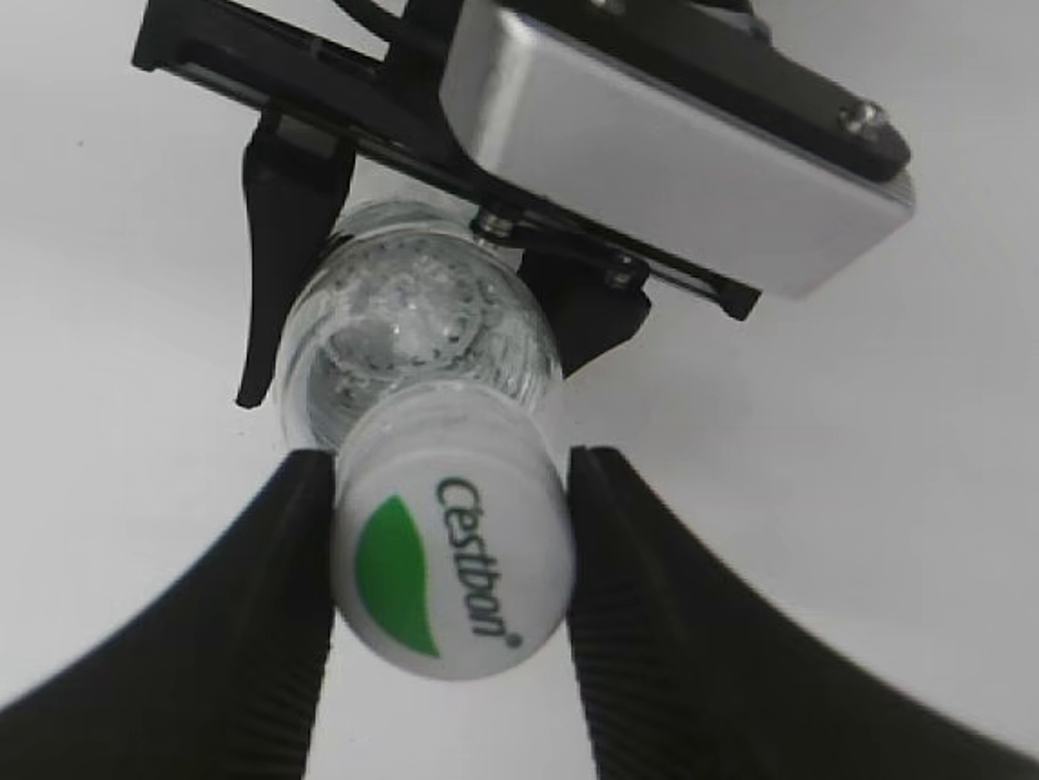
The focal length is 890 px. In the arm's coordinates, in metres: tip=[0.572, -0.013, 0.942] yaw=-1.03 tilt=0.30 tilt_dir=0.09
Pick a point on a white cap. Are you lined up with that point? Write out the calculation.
White cap: pixel (452, 546)
Where the gripper would land: (455, 517)
Offset right in the picture ≈ -0.003 m
Offset up in the picture ≈ 0.003 m
Picture right, in the arm's axes = (cos(yaw), sin(yaw)) = (cos(-1.03), sin(-1.03)) = (0.515, -0.857)
Picture up, in the arm's axes = (-sin(yaw), cos(yaw)) = (0.857, 0.515)
Move = offset right × picture right + offset up × picture up = -0.003 × (0.515, -0.857) + 0.003 × (0.857, 0.515) = (0.001, 0.004) m
Target = tip + move = (0.572, -0.013) + (0.001, 0.004) = (0.573, -0.009) m
Length of the move = √(0.001² + 0.004²) = 0.004 m
Lined up (within 0.02 m)? 0.004 < 0.02, so yes
